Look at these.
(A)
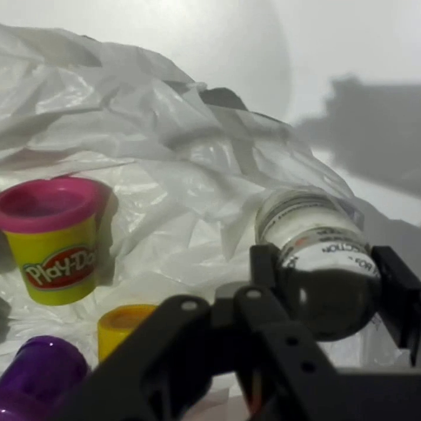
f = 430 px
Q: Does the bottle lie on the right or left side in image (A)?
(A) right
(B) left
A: A
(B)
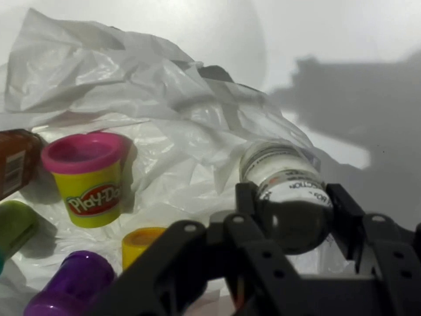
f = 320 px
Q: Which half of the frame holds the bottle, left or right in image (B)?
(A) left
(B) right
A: B
